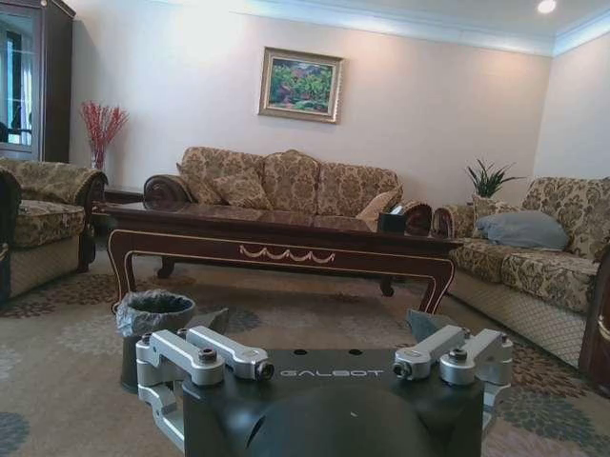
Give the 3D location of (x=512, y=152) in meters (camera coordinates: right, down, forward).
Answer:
(2.221, -0.824, 3.894)

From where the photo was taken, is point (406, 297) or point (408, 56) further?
point (408, 56)

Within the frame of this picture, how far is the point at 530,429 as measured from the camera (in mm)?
1163

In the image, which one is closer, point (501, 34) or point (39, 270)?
point (39, 270)

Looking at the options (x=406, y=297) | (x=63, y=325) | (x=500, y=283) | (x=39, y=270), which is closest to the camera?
(x=63, y=325)

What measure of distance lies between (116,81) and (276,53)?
1.543 meters

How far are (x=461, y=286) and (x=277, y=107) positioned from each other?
2366mm

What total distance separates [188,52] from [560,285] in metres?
3.505

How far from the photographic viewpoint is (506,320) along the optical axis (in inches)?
80.04

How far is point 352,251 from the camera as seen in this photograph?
179.2cm

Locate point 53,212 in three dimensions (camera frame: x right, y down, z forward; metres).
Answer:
(-1.230, -0.091, 1.844)

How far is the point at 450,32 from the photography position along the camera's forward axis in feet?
12.161

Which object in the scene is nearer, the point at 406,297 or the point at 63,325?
the point at 63,325

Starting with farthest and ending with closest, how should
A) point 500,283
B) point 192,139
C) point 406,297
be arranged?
point 192,139 → point 406,297 → point 500,283

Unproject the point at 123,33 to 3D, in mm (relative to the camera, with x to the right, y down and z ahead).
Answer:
(-1659, -1849, 3458)

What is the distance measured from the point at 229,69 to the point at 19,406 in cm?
327.6

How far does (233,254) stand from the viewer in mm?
1751

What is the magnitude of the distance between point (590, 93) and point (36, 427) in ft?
14.525

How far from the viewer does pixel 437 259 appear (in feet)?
6.004

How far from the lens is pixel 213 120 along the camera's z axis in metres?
3.635

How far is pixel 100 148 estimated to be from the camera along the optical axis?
3419mm

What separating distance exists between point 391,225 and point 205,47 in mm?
2713

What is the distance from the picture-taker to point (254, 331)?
1720 millimetres
